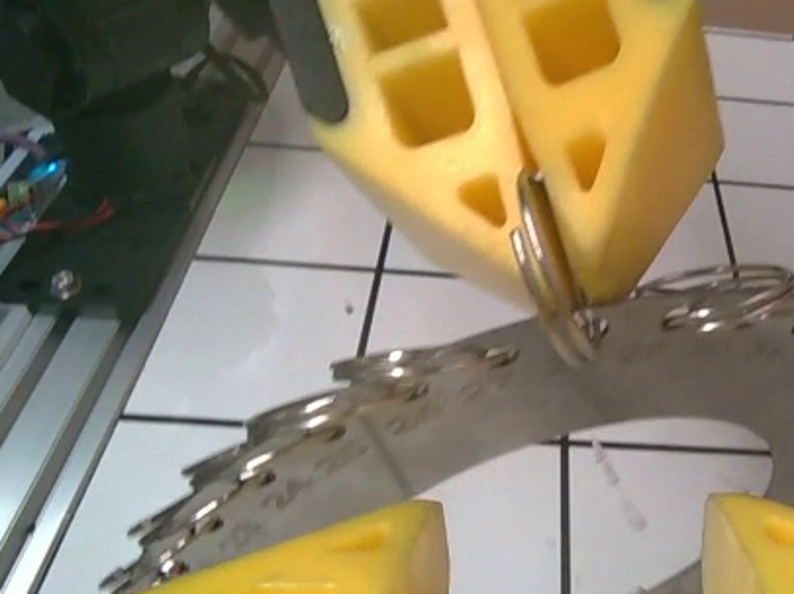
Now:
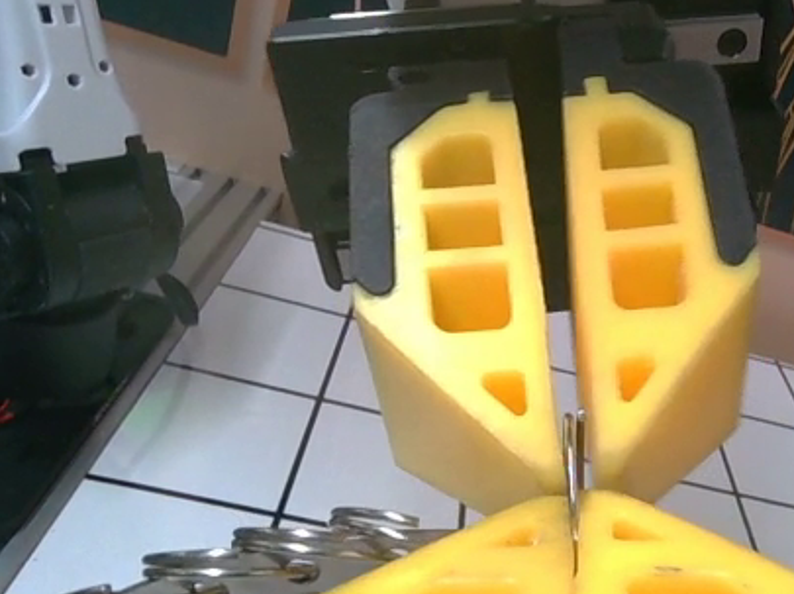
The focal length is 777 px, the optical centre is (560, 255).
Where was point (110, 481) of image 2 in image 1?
[222, 259]
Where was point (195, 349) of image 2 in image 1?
[277, 128]
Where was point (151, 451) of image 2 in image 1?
[263, 227]
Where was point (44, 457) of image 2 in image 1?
[156, 246]
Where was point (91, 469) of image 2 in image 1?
[198, 251]
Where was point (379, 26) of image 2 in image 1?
moved
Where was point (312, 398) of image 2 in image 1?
hidden
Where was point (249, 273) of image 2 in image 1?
hidden
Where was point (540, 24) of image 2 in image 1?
moved
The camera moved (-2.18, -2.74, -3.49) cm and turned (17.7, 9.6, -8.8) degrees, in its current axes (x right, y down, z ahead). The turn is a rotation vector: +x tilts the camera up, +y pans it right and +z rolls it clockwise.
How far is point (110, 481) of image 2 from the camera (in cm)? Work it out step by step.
Same point in image 1: (222, 259)
Lens distortion: small
With the camera's turn undone = (222, 259) rotated by (-17.7, -9.6, 8.8) degrees = (18, 448)
Parallax in x = 18 - 110 = -92 px
Pixels from centre = 18 - 560 = -542 px
Depth = (focal length * move right - pixels from centre * move ahead) / parallax = (777 * (-2.18) - (-542) * (-3.49)) / (-92) = (-1693.86 - 1891.58) / (-92) = -3585.44 / (-92) = 39.0 cm
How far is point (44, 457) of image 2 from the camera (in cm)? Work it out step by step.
Same point in image 1: (156, 246)
Lens distortion: small
With the camera's turn undone = (156, 246) rotated by (-17.7, -9.6, 8.8) degrees = (-58, 422)
Parallax in x = -58 - 44 = -102 px
Pixels from centre = -58 - 560 = -618 px
Depth = (focal length * move right - pixels from centre * move ahead) / parallax = (777 * (-2.18) - (-618) * (-3.49)) / (-102) = (-1693.86 - 2156.82) / (-102) = -3850.68 / (-102) = 37.8 cm
